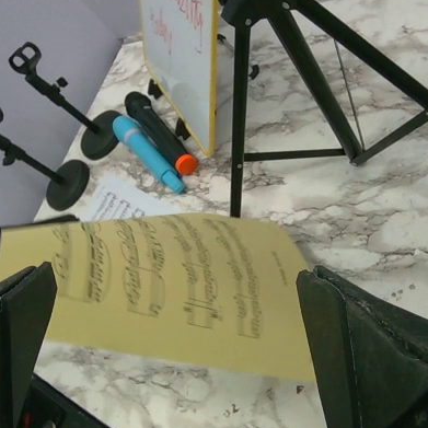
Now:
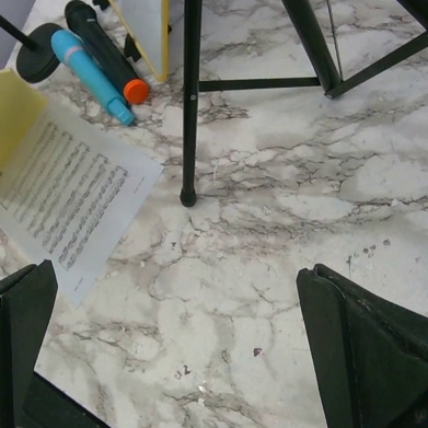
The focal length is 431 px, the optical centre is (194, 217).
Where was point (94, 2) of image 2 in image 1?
[149, 93]
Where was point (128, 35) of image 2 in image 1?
[179, 118]
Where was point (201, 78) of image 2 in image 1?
[245, 151]
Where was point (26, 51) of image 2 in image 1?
[90, 134]
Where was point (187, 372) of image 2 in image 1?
[235, 411]
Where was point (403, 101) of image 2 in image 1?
[418, 166]
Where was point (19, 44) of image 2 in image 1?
[83, 128]
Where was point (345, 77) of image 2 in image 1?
[366, 147]
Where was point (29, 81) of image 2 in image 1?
[91, 158]
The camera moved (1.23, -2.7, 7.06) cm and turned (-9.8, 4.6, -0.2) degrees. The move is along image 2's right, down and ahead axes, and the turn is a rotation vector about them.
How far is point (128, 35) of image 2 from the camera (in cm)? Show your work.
Match in image 1: (179, 118)
Lens distortion: small
Corrected for the turn = (179, 118) rotated by (9.8, -4.6, 0.2) degrees = (143, 35)
Disparity in x = 143 - 128 = 15 px
Pixels from centre = 143 - 194 = -51 px
Depth = (focal length * move right - pixels from centre * move ahead) / disparity = (431 * 1.23 - (-51) * 7.06) / 15 = (530.13 - (-360.06)) / 15 = 890.19 / 15 = 59.3 cm
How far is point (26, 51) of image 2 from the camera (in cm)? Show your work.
Match in image 1: (90, 134)
Lens distortion: small
Corrected for the turn = (90, 134) rotated by (9.8, -4.6, 0.2) degrees = (47, 51)
Disparity in x = 47 - 26 = 21 px
Pixels from centre = 47 - 194 = -147 px
Depth = (focal length * move right - pixels from centre * move ahead) / disparity = (431 * 1.23 - (-147) * 7.06) / 21 = (530.13 - (-1037.82)) / 21 = 1567.95 / 21 = 74.7 cm
